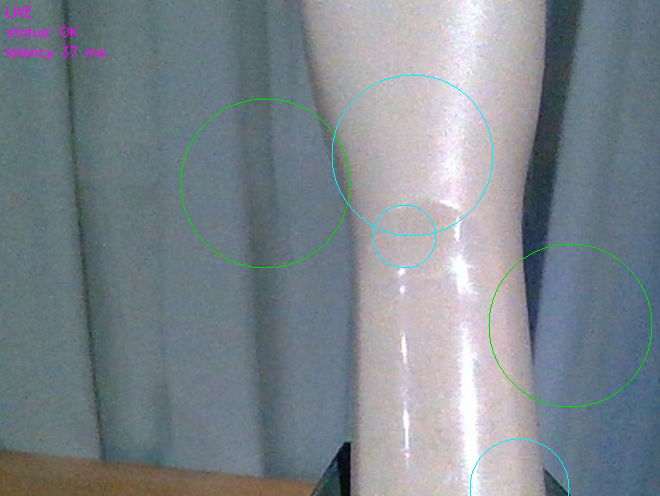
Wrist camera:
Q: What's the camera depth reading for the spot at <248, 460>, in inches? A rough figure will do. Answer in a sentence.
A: Seen from the camera, the spot at <248, 460> lies at a depth of 27 inches.
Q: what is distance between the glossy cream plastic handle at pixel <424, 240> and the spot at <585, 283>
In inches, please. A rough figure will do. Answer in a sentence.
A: The actual distance between the glossy cream plastic handle at pixel <424, 240> and the spot at <585, 283> is close to 22 inches.
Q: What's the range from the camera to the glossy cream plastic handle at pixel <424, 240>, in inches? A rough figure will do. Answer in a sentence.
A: The photo places the glossy cream plastic handle at pixel <424, 240> at a depth of 3 inches.
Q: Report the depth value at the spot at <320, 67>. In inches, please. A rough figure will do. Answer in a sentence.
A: Relative to the camera, the spot at <320, 67> sits at a depth of 4 inches.
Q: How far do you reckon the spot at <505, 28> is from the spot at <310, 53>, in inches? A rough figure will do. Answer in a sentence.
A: Going straight from the spot at <505, 28> to the spot at <310, 53> covers 1 inch.
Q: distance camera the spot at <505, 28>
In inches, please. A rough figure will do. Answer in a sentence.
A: The spot at <505, 28> has a depth from the camera of 4 inches.
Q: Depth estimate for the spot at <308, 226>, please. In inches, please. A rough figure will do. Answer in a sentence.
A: The z-distance from the camera to the spot at <308, 226> is 25 inches.
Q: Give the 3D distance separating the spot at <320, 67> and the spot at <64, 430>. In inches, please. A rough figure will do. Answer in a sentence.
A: The distance of the spot at <320, 67> from the spot at <64, 430> is about 28 inches.
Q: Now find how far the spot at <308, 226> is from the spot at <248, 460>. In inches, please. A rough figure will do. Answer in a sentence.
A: As the crow flies, the spot at <248, 460> to the spot at <308, 226> is 10 inches.
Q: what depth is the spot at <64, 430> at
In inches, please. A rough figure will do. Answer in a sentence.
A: From the lens, the spot at <64, 430> is about 29 inches away.
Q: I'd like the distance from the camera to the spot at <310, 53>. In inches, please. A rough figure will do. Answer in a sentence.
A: Looking through the camera, the spot at <310, 53> is about 4 inches away.
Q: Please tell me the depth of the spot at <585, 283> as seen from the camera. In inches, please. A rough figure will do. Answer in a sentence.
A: The spot at <585, 283> sits 23 inches from the camera.
